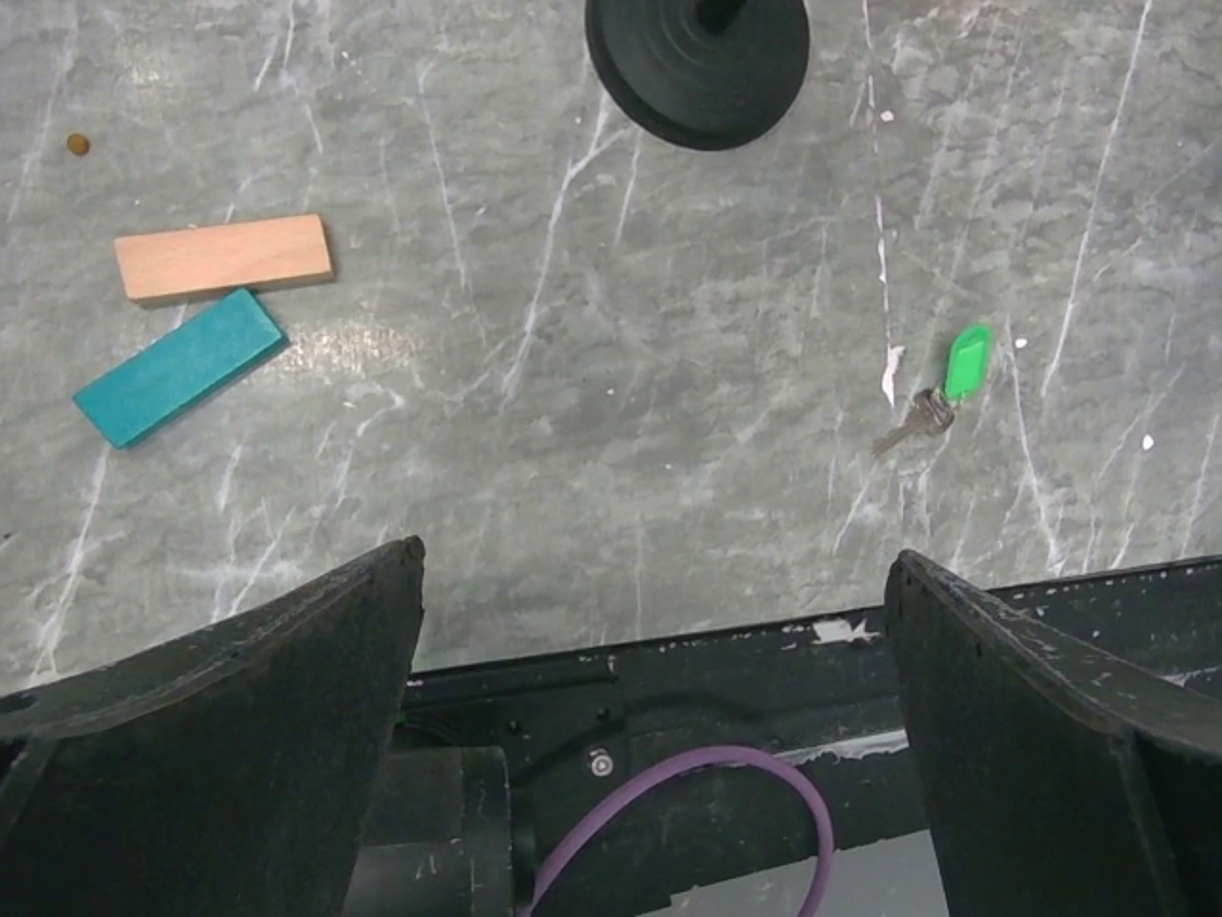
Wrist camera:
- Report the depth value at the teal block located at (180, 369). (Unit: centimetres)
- 32 centimetres
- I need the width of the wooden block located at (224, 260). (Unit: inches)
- 1 inch
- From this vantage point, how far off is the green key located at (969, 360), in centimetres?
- 43 centimetres
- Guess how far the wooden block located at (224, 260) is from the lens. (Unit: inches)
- 13 inches
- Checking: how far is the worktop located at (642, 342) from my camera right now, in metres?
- 0.39 metres
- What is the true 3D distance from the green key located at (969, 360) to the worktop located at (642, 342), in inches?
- 7 inches
